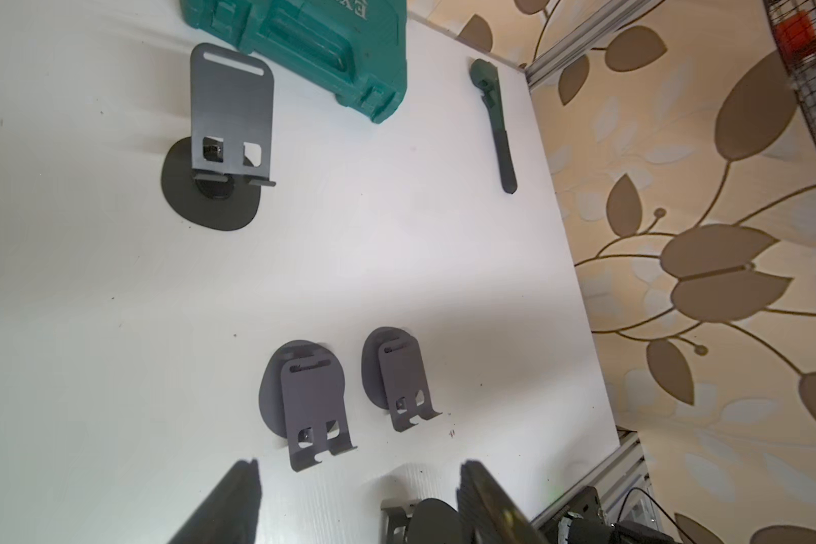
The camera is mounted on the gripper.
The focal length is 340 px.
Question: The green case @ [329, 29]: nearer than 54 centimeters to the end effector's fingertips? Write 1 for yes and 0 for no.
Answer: 1

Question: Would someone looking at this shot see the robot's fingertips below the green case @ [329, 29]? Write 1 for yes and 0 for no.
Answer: 1

